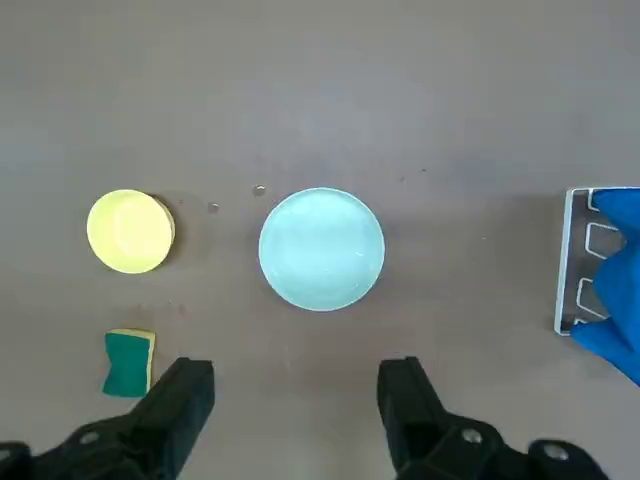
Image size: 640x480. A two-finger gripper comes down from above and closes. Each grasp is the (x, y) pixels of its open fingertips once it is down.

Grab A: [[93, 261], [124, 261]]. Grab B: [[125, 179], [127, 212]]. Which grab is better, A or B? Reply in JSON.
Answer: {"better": "B", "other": "finger_hits_object"}

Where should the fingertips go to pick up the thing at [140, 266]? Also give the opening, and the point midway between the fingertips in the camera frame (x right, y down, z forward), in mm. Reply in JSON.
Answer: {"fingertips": [[140, 232], [156, 273]], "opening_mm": 64, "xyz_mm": [-259, 13, 572]}

